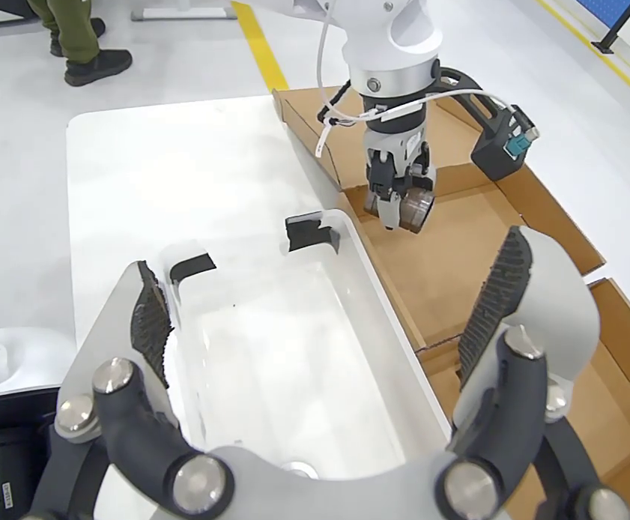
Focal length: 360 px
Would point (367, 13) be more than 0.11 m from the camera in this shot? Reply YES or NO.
YES.
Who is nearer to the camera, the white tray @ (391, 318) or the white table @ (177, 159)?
the white tray
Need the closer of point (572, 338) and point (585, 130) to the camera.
The closer one is point (572, 338).
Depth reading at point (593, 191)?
Close to 1.566 m.
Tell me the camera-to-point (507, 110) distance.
The depth is 0.296 m.
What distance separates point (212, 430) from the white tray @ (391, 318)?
It's about 0.207 m.
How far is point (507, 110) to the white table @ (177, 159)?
That's roughly 0.430 m.
